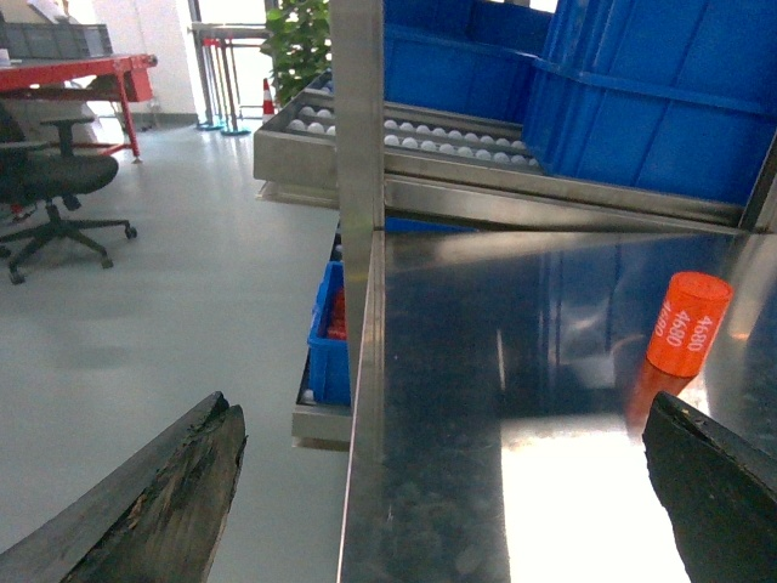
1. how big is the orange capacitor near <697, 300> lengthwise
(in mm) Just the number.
94
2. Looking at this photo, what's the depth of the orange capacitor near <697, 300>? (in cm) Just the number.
40
